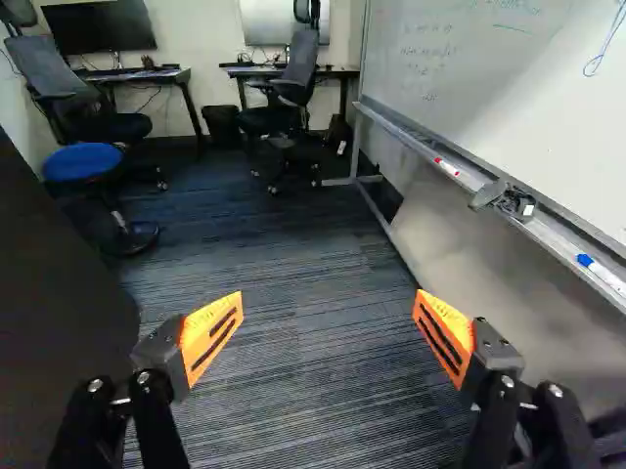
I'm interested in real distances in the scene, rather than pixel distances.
A straight line from the point at (183, 121) to the point at (312, 64) would be 194 cm long.
A straight line from the point at (472, 63) to the point at (73, 295) would be 144 cm long.
A straight line from the point at (245, 107) to the point at (71, 63) would be 165 cm long.
In this photo, of the point at (312, 64) and the point at (73, 295), the more distant one is the point at (312, 64).
In this image, the depth of the point at (472, 63) is roughly 71 cm.
The picture puts the point at (159, 271) at a depth of 131 cm.
The point at (183, 121) sits 273 cm from the camera.
